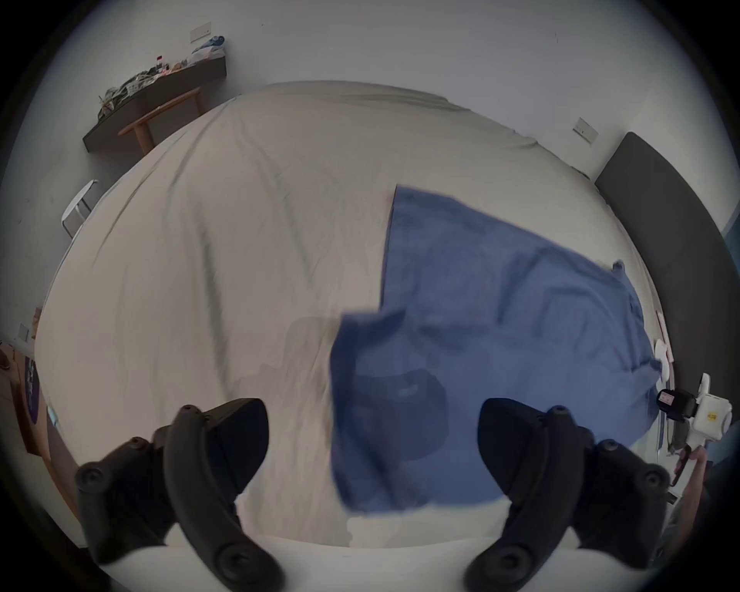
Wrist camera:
I'd like the distance from the camera to the shirt at (502, 341). [cm] Reply in plain English.
Answer: The distance from the camera to the shirt at (502, 341) is 20.2 centimetres.
What is the distance between the camera and the spot at (480, 221) (cm)? Reply in plain English.
Answer: The spot at (480, 221) sits 28.4 centimetres from the camera.
Is it the spot at (359, 295) or the spot at (366, 151) that's closer to the camera? Reply in plain English.
Answer: Of the two, the spot at (359, 295) and the spot at (366, 151), the one nearest the camera is the spot at (359, 295).
Of the spot at (341, 228) and the spot at (446, 416), is the latter farther from the camera?
Answer: No
